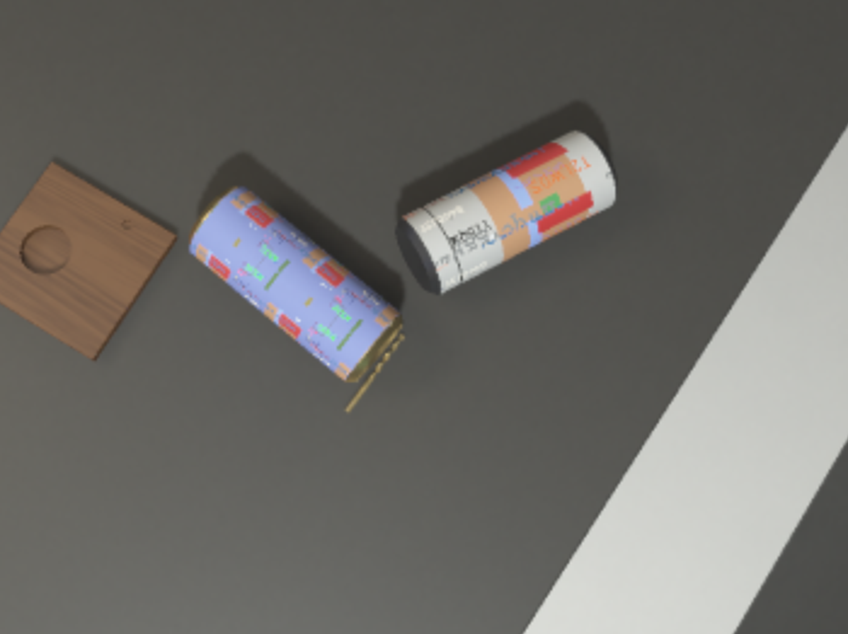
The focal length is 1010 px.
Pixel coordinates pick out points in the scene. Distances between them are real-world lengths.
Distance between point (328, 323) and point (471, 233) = 0.101 meters
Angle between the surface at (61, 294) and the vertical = 90°
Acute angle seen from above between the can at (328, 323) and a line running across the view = 39°
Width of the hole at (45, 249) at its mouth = 0.033 meters
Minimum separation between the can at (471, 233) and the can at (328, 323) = 0.024 meters
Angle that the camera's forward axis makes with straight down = 14°
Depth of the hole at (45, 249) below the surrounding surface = 0.007 meters
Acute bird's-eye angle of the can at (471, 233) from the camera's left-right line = 29°
